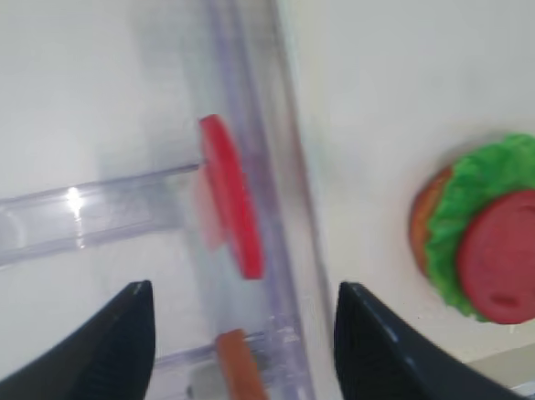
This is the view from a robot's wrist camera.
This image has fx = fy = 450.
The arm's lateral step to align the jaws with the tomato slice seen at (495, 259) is 5.8 inches to the right.
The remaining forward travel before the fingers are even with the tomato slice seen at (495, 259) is 5.0 inches.
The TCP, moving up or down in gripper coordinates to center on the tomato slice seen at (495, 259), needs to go 2.4 inches down.
